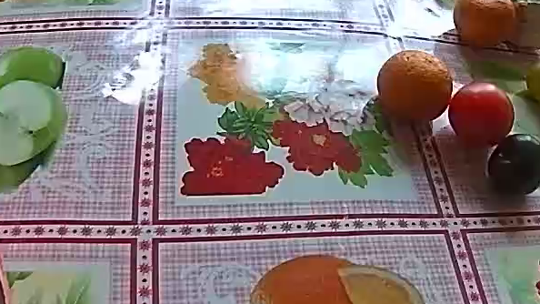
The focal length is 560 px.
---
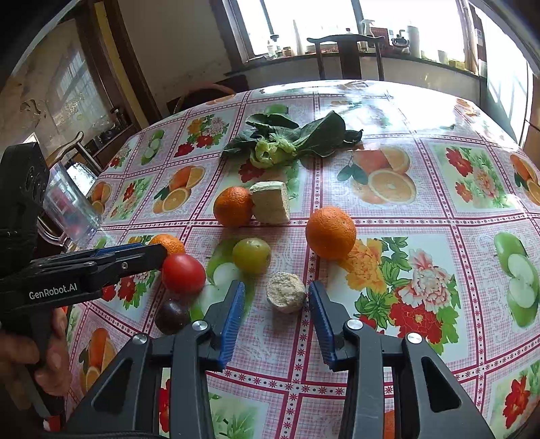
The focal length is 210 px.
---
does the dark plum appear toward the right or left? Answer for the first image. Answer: right
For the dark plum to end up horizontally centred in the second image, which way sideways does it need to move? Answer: right
